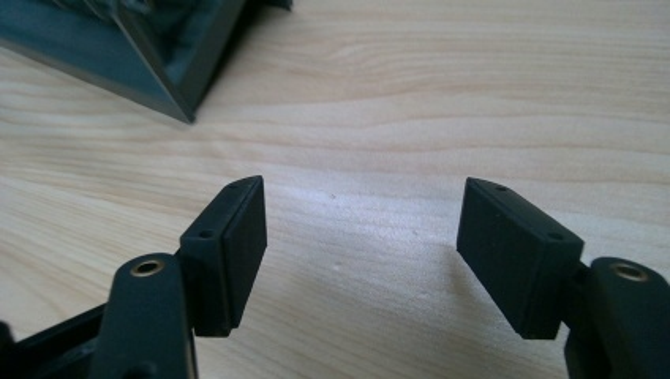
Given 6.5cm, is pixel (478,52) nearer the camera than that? no
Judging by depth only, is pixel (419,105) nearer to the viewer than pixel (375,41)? yes
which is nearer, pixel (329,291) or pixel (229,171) pixel (329,291)
